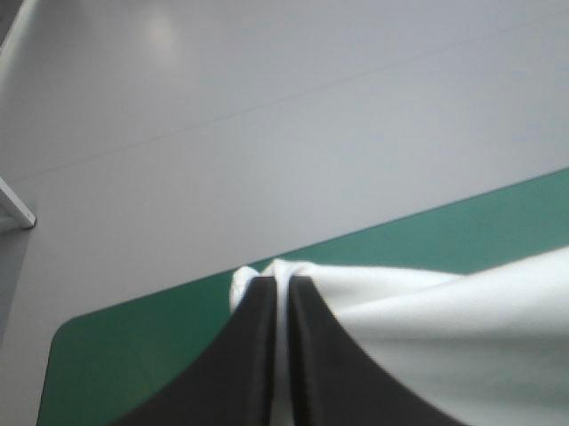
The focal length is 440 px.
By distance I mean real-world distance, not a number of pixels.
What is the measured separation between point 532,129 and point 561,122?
0.165 feet

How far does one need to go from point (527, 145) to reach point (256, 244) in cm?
47.8

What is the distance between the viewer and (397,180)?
2.416ft

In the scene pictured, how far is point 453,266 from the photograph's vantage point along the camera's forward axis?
23.76 inches

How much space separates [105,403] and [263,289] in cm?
56.5

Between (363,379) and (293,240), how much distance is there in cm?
62.2

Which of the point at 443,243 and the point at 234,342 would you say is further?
the point at 443,243

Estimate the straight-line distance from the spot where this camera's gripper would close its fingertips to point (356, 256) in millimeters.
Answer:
539

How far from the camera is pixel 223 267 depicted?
0.682 meters

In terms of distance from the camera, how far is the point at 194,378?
0.071 meters

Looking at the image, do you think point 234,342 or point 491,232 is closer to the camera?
point 234,342

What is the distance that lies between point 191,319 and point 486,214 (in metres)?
0.457

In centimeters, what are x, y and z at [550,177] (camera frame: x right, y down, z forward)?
(41.2, -2.1, 68.0)

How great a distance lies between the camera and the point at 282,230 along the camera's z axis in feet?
2.328

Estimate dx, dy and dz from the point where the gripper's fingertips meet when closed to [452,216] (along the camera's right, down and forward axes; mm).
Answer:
(257, 6, 544)

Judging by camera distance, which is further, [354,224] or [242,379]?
[354,224]

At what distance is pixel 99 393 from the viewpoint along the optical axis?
575 mm

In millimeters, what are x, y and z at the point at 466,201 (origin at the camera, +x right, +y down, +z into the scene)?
(285, 15, 680)

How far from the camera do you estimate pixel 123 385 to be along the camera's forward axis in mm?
576

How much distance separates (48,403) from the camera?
57.8cm

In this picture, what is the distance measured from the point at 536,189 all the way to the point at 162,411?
2.389ft

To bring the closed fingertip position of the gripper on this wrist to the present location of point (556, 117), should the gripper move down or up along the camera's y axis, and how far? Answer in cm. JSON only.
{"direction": "up", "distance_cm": 15.9}

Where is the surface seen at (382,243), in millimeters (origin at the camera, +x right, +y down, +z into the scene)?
(151, 78, 653)

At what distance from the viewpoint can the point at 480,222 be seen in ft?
2.121

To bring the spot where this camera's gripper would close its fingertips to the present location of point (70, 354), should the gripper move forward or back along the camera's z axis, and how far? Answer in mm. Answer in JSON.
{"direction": "forward", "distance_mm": 505}
